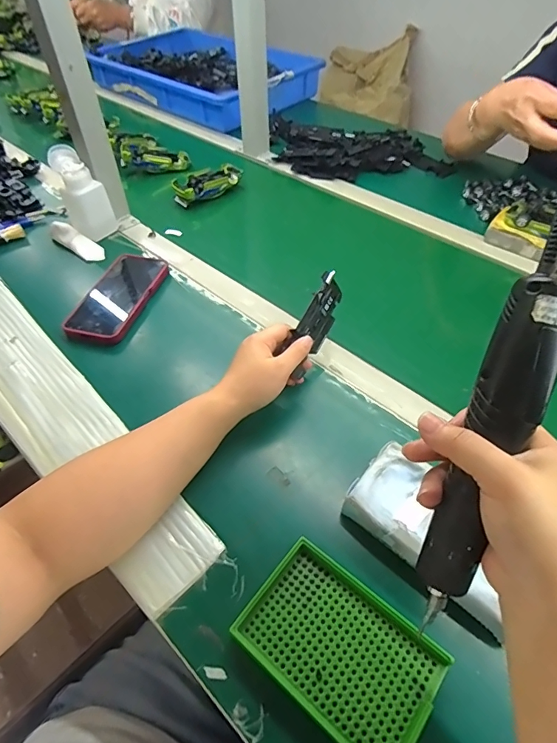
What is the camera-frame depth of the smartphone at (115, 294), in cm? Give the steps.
Opposite edges: (153, 258), (85, 342)
True size across the line of sight ≈ 14.9 cm
Size in pixels = sqrt((153 - 85)^2 + (342 - 258)^2) = 108 px
Focal length ≈ 430 px
Distance = focal length * true size / size in pixels = 430 * 14.9 / 108 = 59.3 cm
